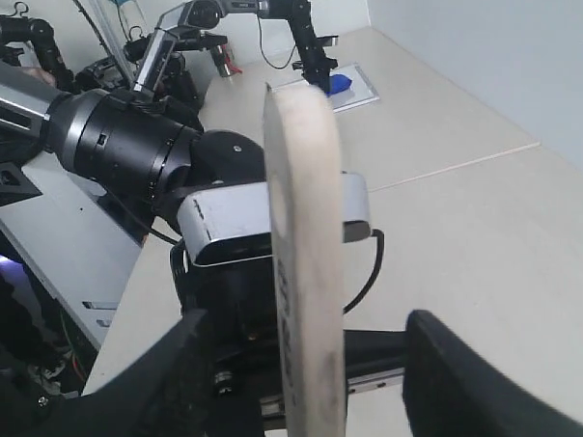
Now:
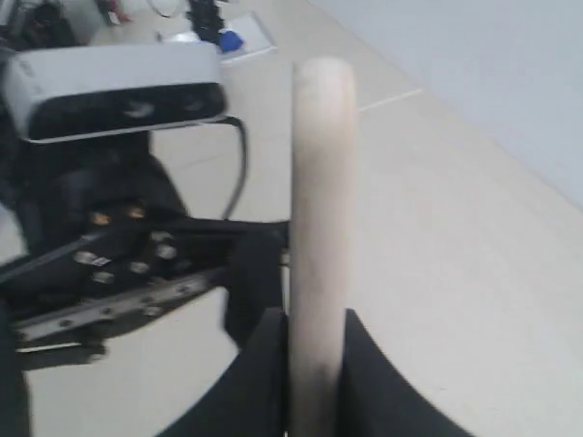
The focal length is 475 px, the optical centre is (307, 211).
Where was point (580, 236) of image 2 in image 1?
out of view
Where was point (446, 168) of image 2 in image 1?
[566, 228]
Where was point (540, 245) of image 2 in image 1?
out of view
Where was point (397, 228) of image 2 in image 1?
[512, 289]
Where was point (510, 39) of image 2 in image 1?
out of view
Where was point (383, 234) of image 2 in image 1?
[497, 295]
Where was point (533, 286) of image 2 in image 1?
out of view
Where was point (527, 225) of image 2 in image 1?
out of view
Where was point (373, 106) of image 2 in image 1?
[481, 159]
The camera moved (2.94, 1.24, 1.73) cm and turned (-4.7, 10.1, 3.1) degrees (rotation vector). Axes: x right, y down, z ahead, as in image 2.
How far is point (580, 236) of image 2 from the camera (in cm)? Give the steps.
Same point in image 1: out of view, so can't triangulate
Estimated depth ≈ 48.4 cm
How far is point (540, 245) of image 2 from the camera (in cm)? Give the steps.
Same point in image 1: out of view, so can't triangulate
Estimated depth ≈ 48.6 cm
